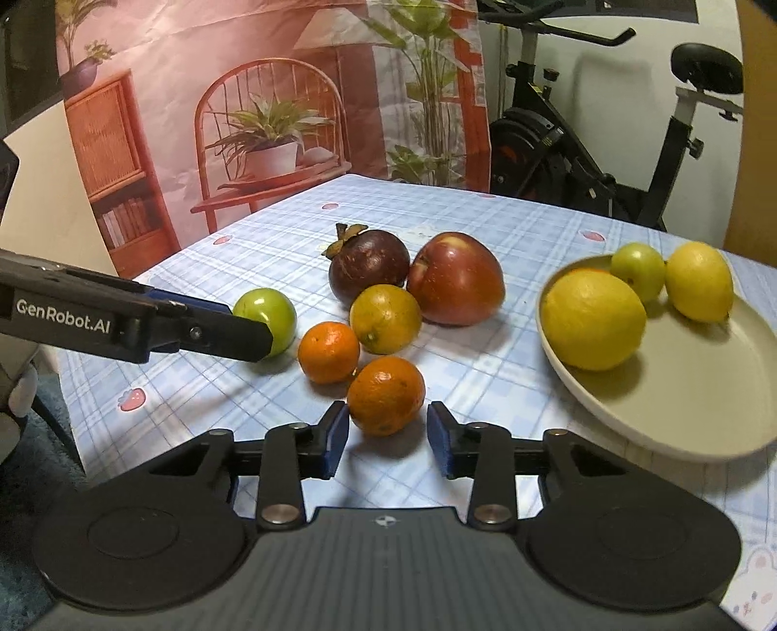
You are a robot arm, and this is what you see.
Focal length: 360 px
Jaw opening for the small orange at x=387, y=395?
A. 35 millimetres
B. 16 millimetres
A
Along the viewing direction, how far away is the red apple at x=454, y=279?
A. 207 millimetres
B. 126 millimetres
A
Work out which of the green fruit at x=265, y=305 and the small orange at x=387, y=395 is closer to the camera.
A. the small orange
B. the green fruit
A
